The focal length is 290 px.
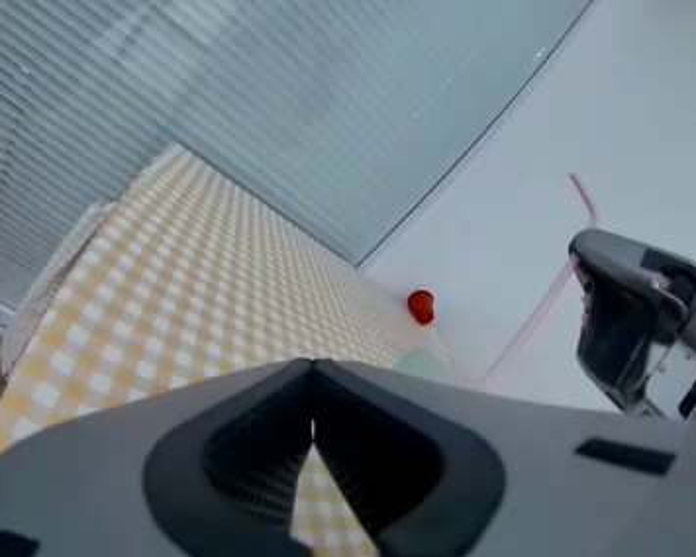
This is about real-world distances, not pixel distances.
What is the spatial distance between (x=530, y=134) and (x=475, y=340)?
0.541 m

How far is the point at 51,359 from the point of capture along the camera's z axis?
0.328ft

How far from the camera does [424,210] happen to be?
70.1cm

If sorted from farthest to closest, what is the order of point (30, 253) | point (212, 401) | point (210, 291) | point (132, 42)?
1. point (30, 253)
2. point (132, 42)
3. point (210, 291)
4. point (212, 401)

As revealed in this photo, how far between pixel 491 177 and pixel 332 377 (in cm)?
76.4

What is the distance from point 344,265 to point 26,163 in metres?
0.692

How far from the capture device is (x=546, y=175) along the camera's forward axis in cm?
69.9

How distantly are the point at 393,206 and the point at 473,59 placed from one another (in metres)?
0.376

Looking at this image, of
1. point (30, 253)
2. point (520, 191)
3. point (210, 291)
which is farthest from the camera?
point (520, 191)

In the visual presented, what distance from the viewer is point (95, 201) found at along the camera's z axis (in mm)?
426

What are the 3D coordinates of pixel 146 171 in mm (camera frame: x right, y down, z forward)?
(-239, -121, 285)

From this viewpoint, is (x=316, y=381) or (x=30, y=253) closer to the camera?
(x=316, y=381)

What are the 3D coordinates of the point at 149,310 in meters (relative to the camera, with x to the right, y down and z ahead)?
(-0.130, 0.026, 0.172)

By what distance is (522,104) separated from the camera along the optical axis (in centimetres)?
60.9

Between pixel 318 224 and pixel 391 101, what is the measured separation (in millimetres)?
301

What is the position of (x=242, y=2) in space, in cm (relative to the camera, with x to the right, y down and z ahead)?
(-15.7, -43.4, 32.3)

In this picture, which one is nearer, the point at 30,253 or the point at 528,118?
the point at 30,253

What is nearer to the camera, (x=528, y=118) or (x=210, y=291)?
(x=210, y=291)

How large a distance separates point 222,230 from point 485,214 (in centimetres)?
69.0

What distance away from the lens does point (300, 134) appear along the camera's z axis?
502 millimetres

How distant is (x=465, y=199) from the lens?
0.718m

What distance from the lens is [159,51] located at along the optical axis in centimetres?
32.3

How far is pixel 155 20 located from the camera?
289mm
